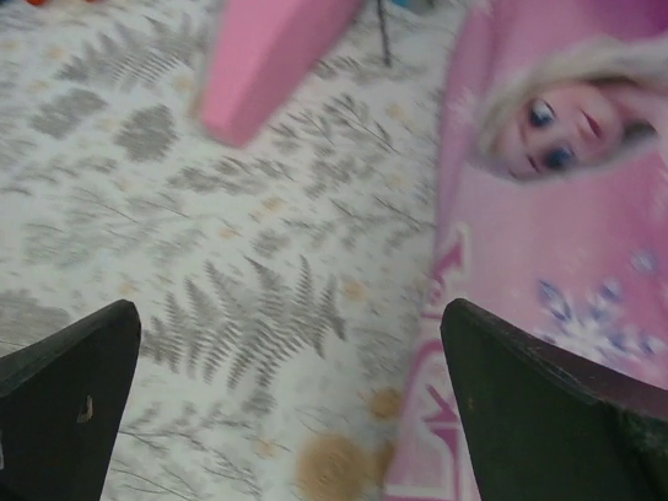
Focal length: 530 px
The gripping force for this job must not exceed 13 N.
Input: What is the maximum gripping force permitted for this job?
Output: 13 N
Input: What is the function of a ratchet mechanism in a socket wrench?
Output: It allows the handle to turn the fastener in one direction while swinging back freely in the other.
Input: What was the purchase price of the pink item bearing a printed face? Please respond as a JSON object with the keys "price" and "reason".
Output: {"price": null, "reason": "The price cannot be determined from the photo."}
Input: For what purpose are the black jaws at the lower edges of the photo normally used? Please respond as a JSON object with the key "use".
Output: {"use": "grasping and holding objects"}
Input: Is point (655, 159) further back in the scene than the floral cloth at (287, 402)? Reply YES or NO.
Output: NO
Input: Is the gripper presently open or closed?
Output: It is open.
